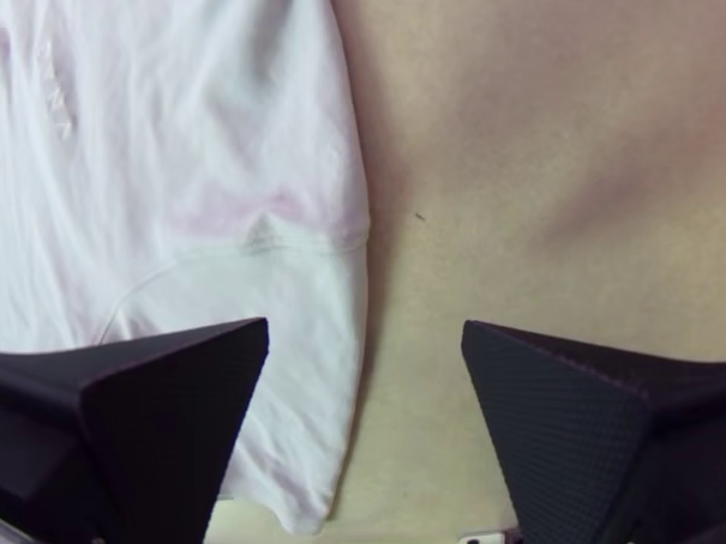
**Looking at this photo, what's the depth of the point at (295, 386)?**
176 mm

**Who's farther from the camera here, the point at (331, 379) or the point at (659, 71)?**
The point at (331, 379)

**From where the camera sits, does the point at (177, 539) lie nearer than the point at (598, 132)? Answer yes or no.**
Yes

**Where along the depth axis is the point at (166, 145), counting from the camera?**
150 mm

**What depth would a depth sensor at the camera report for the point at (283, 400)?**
182 mm

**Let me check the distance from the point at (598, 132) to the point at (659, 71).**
32 mm

